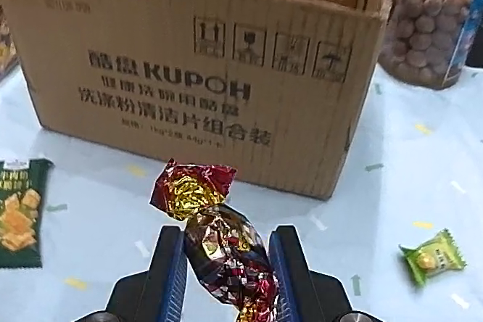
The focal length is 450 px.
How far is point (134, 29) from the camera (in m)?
0.24
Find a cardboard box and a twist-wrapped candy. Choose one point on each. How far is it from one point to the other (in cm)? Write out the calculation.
Cardboard box: pixel (193, 30), depth ≈ 22.8 cm
Twist-wrapped candy: pixel (226, 252), depth ≈ 10.6 cm
Offset in the image plane ≈ 8.0 cm
Depth offset = 22.8 − 10.6 = 12.2 cm
Straight-line distance = √(offset in the image plane² + depth offset²) = √(8.0² + 12.2²) = 14.6 cm
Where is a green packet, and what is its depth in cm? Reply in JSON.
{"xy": [17, 187], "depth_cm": 28.7}
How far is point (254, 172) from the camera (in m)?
0.30
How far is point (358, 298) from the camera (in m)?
0.25
